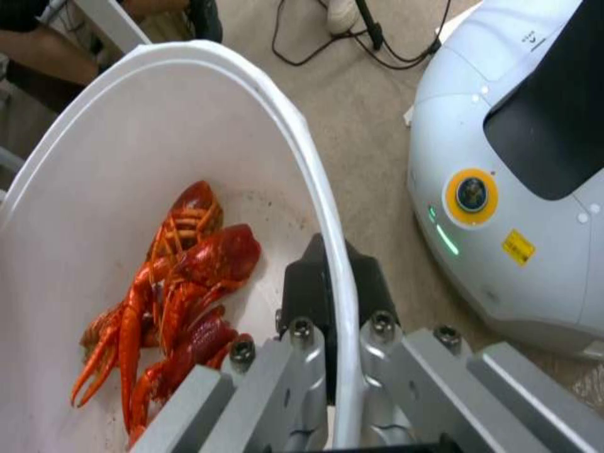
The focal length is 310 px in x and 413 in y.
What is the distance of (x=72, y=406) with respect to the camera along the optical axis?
208 mm

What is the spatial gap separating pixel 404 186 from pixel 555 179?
379mm

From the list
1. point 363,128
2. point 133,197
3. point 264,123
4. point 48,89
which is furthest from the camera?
point 48,89

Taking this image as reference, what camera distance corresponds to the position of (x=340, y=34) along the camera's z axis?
1121mm

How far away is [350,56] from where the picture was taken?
1.07 m

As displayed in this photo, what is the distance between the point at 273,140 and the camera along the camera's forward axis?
0.602 feet

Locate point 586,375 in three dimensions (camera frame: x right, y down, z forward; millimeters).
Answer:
(578, 223, 616)

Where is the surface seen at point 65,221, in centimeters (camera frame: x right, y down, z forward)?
(-16.8, -0.3, 21.7)

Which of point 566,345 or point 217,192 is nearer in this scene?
point 217,192

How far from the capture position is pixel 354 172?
0.93 meters

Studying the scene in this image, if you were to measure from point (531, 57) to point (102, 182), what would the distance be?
715mm

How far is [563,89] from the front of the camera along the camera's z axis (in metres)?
0.52

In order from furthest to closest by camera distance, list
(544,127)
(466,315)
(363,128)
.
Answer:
(363,128) > (466,315) > (544,127)

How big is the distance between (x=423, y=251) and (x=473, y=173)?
10.29 inches

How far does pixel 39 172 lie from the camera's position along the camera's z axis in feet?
0.66

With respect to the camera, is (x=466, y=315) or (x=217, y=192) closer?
(x=217, y=192)

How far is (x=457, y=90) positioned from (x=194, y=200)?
59.1cm

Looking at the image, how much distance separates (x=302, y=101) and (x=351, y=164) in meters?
0.28

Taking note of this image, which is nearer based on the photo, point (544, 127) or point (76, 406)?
point (76, 406)

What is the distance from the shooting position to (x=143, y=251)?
0.25 meters

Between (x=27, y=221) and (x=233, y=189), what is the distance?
0.14 metres

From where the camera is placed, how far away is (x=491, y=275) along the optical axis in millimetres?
543

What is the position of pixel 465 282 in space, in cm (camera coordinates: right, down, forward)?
(32.8, 8.1, 60.8)
